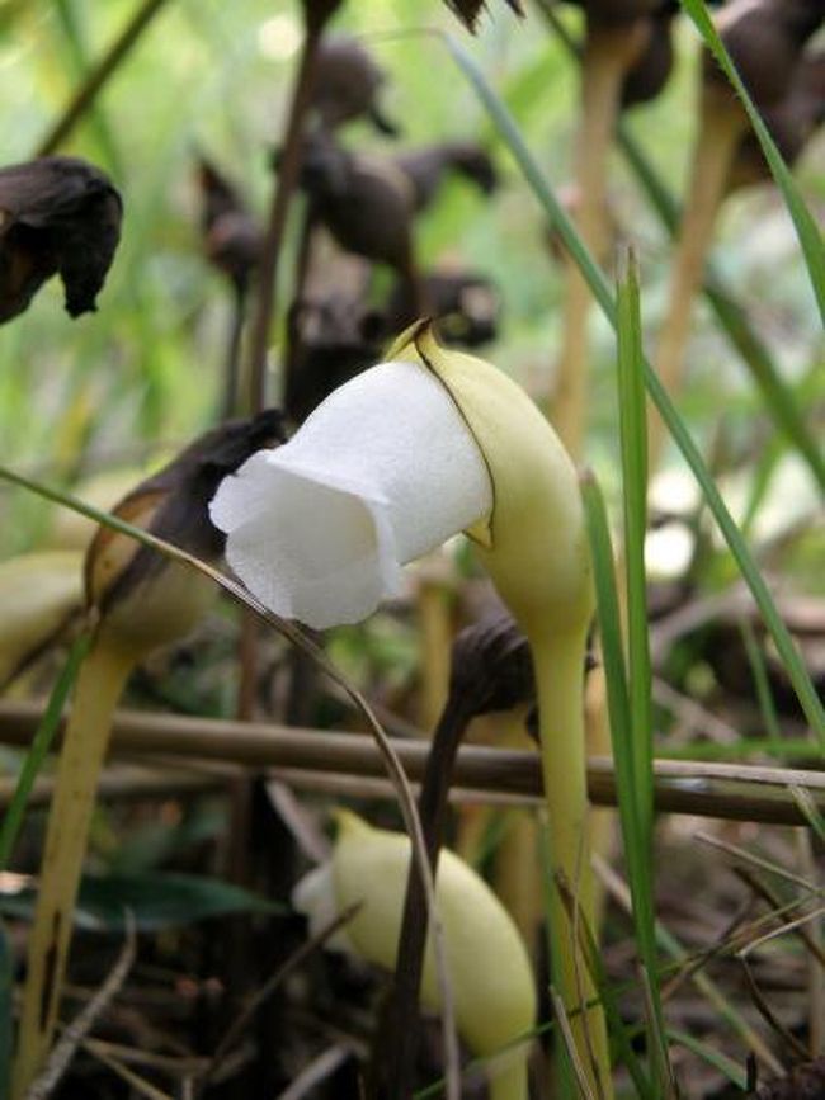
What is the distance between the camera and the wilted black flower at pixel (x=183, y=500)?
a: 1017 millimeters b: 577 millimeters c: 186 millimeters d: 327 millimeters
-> c: 186 millimeters
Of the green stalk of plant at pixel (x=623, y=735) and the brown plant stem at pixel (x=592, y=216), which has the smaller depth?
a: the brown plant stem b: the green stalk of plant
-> b: the green stalk of plant
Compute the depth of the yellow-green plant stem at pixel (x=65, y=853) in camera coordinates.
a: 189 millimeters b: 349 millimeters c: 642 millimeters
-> a: 189 millimeters
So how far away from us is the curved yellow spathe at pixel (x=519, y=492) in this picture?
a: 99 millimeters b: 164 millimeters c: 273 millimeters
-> b: 164 millimeters
